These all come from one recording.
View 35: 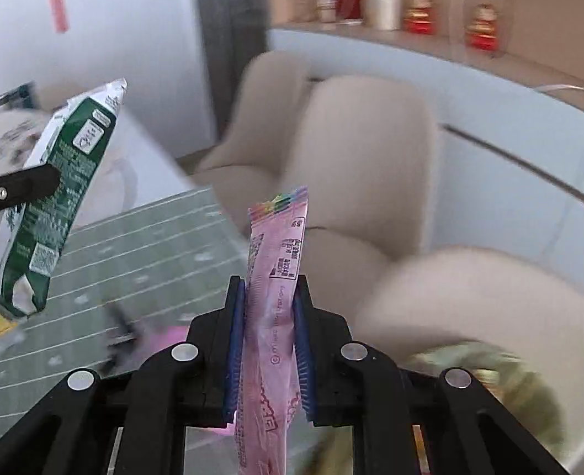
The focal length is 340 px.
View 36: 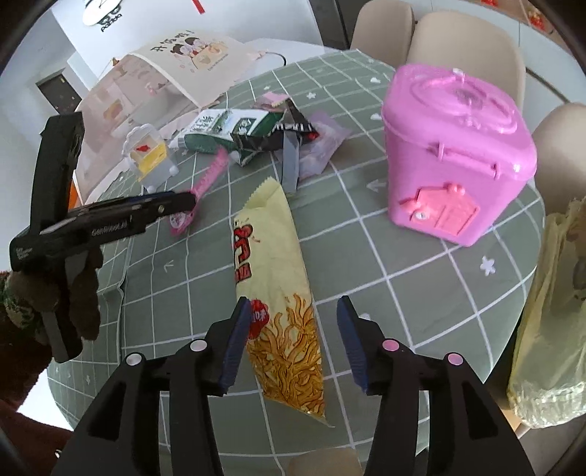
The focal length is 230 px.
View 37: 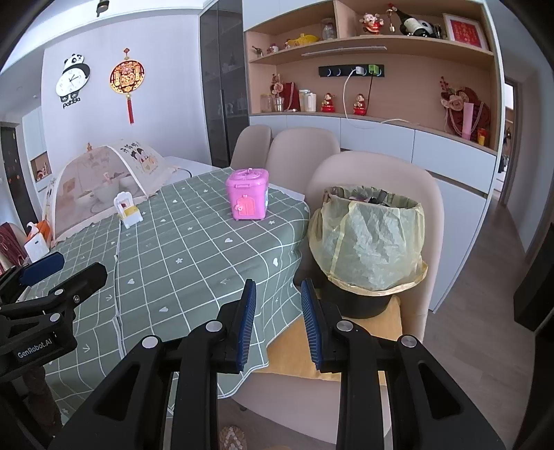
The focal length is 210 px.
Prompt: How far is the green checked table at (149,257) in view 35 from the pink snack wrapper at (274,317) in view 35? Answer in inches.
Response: 17.3 inches

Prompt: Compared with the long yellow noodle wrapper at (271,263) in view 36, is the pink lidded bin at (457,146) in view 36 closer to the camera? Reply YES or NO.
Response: YES

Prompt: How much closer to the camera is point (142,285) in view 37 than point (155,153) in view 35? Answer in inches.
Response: 18.5 inches

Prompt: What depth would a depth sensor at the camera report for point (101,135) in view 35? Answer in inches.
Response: 7.2 inches

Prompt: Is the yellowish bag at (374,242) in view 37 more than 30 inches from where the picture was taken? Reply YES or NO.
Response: NO

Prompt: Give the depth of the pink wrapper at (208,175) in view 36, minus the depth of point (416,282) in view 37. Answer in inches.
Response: -7.1 inches

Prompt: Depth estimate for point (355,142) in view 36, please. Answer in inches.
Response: 7.7 inches

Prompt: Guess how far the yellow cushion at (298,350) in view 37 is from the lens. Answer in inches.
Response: 17.7 inches

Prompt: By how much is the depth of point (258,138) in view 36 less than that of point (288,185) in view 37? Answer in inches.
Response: 37.0 inches

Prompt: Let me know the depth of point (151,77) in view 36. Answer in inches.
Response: 16.9 inches

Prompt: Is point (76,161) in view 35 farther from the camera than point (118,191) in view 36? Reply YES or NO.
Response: NO

